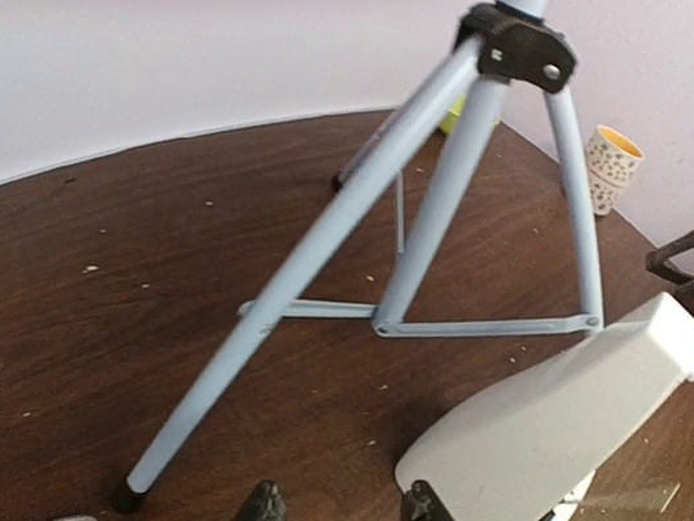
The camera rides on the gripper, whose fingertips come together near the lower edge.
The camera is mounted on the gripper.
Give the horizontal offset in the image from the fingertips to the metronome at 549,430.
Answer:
Right 95 mm
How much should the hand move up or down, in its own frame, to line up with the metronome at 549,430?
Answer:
Down 52 mm
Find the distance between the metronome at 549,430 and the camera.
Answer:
177 mm
